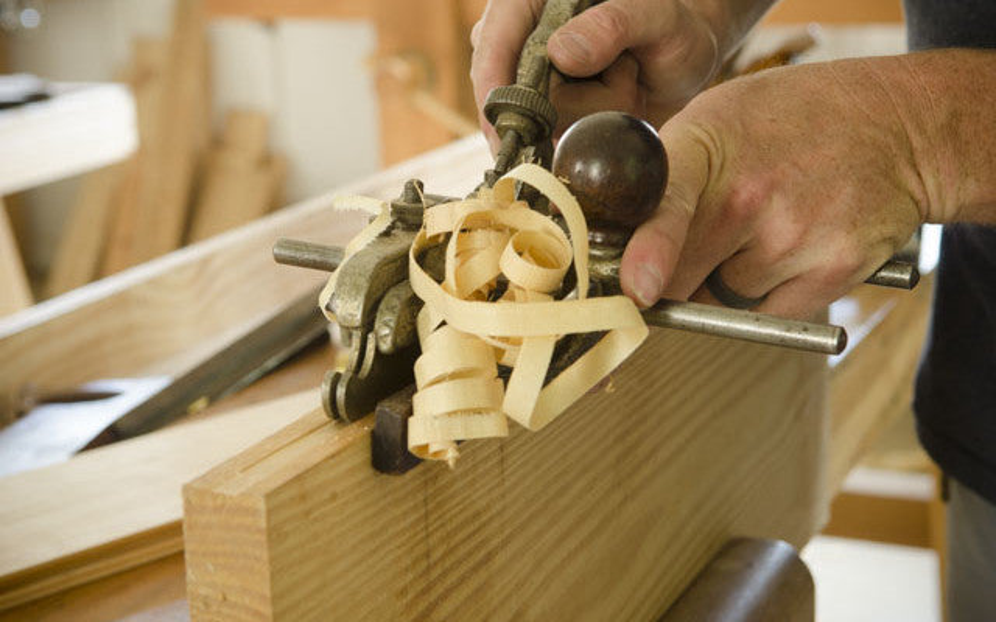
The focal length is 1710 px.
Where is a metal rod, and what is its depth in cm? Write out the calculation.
Location: (747, 327)
Edges: (643, 311), (845, 342)
Size in the image = √((845 - 643)² + (342 - 311)²) = 204 px
True size ≈ 7.0 cm
Distance = focal length × true size / size in the image = 1710 × 7.0 / 204 = 58.7 cm
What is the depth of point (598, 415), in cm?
67.7
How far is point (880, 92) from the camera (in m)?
0.699
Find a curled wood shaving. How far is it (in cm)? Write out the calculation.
Location: (503, 319)
Edges: (487, 437), (512, 170)
Size in the image = √((512 - 487)² + (437 - 170)²) = 268 px
True size ≈ 9.1 cm
Distance = focal length × true size / size in the image = 1710 × 9.1 / 268 = 58.1 cm
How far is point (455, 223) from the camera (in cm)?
60.0
